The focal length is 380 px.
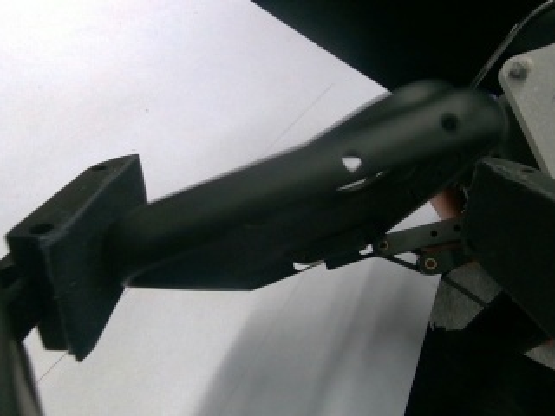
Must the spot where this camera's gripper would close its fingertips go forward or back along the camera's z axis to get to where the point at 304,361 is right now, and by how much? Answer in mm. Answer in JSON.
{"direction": "forward", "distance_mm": 151}

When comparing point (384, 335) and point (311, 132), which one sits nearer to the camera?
point (384, 335)

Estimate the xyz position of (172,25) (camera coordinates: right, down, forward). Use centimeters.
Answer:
(-11.9, -20.8, 42.7)

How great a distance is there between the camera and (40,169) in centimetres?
27.4

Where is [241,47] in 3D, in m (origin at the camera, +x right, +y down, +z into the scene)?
(-0.042, -0.191, 0.449)

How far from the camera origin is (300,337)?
268 millimetres

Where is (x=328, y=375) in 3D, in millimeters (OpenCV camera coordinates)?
(35, 116, 258)

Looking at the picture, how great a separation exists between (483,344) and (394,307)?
10.0cm

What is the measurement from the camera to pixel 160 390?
0.219 m

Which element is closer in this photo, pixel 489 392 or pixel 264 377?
pixel 264 377

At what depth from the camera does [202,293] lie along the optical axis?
0.262 metres

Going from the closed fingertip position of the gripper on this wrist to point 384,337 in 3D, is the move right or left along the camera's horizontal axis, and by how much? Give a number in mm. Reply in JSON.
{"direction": "right", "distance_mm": 77}

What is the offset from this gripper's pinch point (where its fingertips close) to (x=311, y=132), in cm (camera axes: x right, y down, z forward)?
(3.0, -7.6, 29.5)

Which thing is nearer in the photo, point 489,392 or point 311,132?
point 489,392

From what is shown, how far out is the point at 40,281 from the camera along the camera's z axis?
69 millimetres

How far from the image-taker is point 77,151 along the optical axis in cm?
29.2

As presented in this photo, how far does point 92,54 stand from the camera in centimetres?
35.9

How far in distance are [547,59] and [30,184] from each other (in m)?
0.300

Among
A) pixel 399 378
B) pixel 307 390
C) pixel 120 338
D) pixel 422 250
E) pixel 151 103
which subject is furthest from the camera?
pixel 151 103

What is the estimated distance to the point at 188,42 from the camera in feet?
1.376

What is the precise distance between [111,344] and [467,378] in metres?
0.270

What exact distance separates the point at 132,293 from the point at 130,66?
23.3 cm

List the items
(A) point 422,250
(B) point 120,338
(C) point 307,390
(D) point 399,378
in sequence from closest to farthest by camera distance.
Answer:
(A) point 422,250 < (B) point 120,338 < (C) point 307,390 < (D) point 399,378

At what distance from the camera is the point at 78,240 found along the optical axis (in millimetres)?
74

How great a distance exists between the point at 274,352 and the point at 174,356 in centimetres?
6.6

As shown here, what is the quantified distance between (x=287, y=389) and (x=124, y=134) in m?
0.237

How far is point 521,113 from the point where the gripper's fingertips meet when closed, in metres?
0.080
